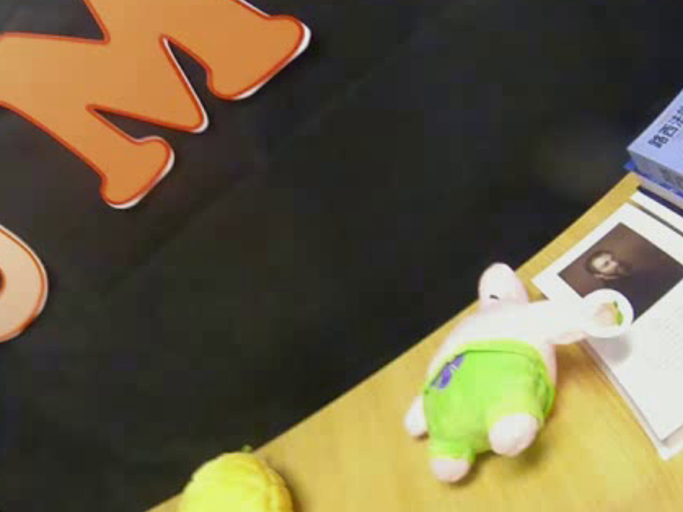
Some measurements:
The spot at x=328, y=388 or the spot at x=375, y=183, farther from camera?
the spot at x=328, y=388
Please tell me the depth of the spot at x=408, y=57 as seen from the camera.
633 millimeters
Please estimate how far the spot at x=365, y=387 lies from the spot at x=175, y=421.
335 millimeters
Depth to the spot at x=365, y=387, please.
717 millimeters
